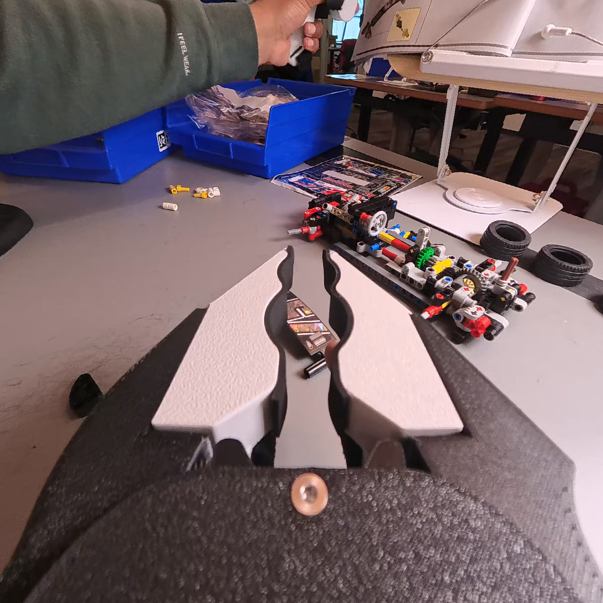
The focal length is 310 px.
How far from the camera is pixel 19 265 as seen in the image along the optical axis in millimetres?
293

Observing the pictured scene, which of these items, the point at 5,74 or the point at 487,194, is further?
the point at 487,194

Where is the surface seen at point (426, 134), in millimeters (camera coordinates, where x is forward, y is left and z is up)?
(2440, -1067, 1417)

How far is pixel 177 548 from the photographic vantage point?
0.155 feet

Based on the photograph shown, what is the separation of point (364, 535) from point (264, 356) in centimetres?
4.3

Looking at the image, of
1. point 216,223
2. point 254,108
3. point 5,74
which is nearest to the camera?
point 5,74

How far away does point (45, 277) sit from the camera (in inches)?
11.04

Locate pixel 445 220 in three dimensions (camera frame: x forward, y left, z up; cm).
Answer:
(37.4, -18.5, 10.4)

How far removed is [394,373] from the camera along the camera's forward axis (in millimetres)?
76

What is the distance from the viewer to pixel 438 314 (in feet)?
0.762

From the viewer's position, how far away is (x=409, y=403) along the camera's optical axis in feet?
0.226

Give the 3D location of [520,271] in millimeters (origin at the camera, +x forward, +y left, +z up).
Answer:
(302, -225, 32)

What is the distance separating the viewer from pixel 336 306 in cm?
10.4

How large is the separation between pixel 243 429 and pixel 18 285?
30.7cm

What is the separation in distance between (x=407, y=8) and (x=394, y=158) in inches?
9.65

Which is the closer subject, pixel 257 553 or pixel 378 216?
pixel 257 553

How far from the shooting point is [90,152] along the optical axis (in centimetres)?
39.1

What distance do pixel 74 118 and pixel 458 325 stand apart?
38.4 cm

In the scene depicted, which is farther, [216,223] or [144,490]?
[216,223]

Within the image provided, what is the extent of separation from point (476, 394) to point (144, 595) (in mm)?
69

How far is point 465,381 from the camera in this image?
73 millimetres

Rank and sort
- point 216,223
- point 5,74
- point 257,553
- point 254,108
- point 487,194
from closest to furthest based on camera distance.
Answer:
point 257,553 → point 5,74 → point 216,223 → point 487,194 → point 254,108

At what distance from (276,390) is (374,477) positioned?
0.028 metres
